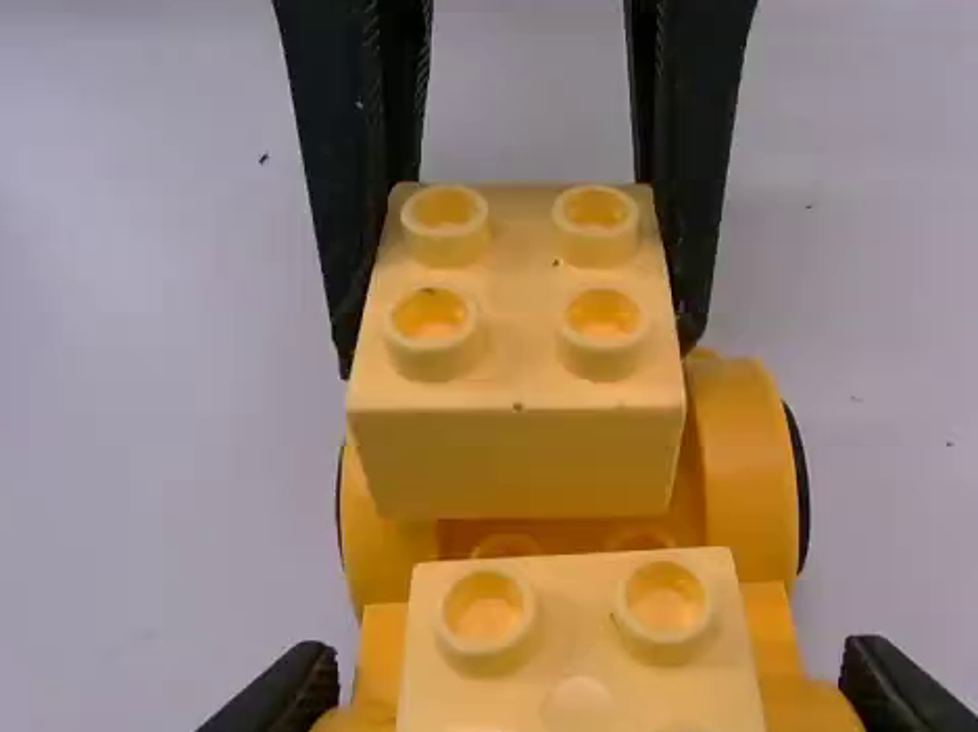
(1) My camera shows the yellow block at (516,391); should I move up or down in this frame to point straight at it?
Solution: up
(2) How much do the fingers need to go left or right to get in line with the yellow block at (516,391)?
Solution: left 0.009 m
